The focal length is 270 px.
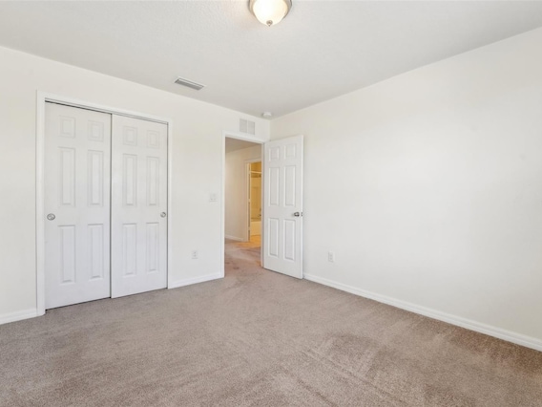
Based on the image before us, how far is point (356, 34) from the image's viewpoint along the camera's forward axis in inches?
85.3

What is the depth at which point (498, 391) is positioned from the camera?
163 centimetres

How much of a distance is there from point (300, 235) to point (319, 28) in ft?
8.32

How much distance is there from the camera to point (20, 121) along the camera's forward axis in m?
2.49

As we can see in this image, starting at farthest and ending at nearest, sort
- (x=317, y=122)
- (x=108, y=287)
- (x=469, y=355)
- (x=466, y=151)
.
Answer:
1. (x=317, y=122)
2. (x=108, y=287)
3. (x=466, y=151)
4. (x=469, y=355)

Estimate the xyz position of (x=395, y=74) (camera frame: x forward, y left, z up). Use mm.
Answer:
(2856, -1321, 1362)

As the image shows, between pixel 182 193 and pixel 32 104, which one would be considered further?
pixel 182 193

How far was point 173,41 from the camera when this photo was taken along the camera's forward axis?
2274mm

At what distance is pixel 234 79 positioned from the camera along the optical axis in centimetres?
296

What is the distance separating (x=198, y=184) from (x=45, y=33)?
6.67ft

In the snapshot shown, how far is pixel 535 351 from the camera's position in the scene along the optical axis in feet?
6.75

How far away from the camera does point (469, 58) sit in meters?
2.39

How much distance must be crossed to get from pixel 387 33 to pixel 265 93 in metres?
1.55

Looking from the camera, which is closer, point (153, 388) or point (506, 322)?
point (153, 388)

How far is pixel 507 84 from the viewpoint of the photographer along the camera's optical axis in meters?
2.21

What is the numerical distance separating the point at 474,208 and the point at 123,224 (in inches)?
141

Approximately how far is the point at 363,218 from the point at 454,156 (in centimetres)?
112

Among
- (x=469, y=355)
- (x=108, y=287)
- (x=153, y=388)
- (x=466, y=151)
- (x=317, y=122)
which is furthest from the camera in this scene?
(x=317, y=122)

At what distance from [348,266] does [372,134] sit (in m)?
1.61

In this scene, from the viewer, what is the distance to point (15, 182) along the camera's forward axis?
246 centimetres

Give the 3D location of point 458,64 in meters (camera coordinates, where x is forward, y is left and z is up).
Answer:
(2.45, -1.71, 1.27)

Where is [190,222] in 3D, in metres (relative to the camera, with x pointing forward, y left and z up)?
(3.59, 1.08, -0.25)
